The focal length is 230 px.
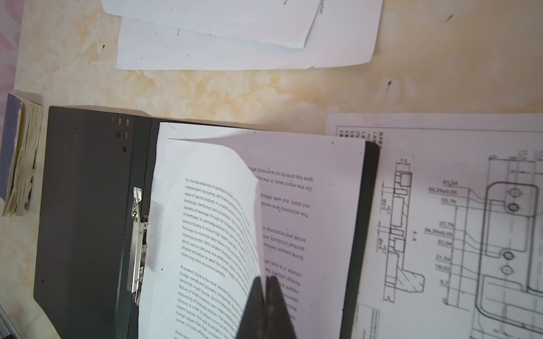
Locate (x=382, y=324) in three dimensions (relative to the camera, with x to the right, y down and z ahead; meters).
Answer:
(0.074, 0.096, 0.157)

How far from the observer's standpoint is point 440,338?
0.14 m

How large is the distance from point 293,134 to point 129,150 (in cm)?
19.9

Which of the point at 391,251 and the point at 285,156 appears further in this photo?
the point at 285,156

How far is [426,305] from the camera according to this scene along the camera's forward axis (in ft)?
0.48

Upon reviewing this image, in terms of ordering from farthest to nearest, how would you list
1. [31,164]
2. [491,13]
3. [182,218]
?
[31,164]
[182,218]
[491,13]

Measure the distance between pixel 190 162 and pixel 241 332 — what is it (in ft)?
0.58

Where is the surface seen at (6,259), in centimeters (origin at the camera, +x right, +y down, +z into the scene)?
(-52.0, 16.4, 43.0)

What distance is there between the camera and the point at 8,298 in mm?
424

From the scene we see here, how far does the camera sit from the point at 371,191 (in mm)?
157

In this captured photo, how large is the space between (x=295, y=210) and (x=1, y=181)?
57.5 cm

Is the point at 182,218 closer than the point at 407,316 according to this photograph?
No

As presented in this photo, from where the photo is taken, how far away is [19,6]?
44.4cm

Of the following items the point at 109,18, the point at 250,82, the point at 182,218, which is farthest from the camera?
the point at 109,18

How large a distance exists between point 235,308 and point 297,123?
0.517 feet

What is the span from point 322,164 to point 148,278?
220 mm

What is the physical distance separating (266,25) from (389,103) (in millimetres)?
116

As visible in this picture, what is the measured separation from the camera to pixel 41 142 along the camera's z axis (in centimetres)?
36.6

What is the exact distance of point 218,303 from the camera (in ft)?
0.68

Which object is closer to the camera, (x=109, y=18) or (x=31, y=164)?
(x=109, y=18)

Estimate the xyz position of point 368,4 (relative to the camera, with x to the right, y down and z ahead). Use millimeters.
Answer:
(68, -108, 155)

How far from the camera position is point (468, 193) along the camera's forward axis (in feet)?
0.45

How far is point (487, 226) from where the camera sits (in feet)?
0.44
